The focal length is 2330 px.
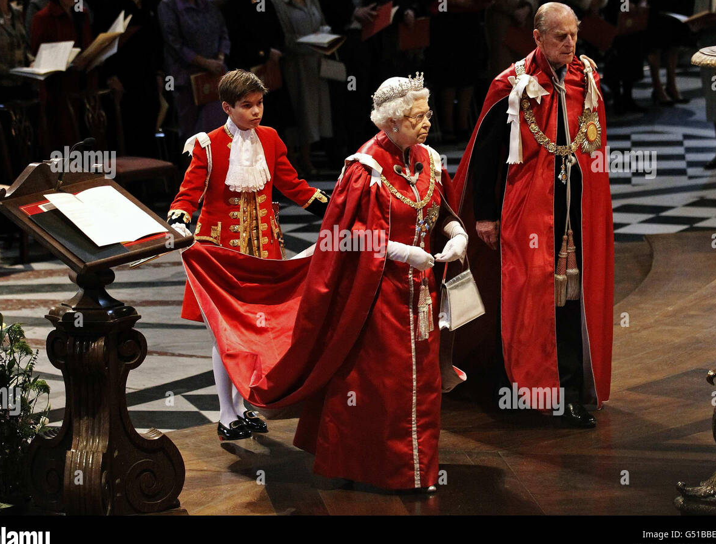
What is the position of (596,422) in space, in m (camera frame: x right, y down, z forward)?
(0.98, 0.62, 9.58)

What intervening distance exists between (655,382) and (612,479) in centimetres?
215

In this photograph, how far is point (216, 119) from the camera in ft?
60.1

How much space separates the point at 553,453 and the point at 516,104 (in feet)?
4.75

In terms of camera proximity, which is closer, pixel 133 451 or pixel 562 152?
pixel 133 451

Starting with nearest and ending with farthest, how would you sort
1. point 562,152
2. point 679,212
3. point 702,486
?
point 702,486 < point 562,152 < point 679,212

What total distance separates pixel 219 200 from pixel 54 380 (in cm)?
211

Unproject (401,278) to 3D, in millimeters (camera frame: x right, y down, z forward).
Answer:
(152, 21, 8157)

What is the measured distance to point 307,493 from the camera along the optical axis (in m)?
8.26

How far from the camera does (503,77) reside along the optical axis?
9.57 metres

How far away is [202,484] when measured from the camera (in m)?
8.44

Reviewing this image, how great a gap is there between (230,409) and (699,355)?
105 inches

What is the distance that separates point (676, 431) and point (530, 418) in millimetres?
754

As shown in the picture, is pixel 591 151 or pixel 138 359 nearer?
pixel 138 359

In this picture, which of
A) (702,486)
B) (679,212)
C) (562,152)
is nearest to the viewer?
(702,486)

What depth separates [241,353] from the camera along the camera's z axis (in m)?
8.76

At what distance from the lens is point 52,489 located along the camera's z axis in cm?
771

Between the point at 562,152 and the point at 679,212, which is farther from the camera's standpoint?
the point at 679,212

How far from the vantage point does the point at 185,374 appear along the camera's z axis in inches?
448

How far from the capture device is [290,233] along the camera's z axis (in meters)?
17.3

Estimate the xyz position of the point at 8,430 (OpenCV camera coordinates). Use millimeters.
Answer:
(-1209, 547, 8045)

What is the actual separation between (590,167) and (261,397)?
198 centimetres

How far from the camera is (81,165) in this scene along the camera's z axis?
13238 millimetres
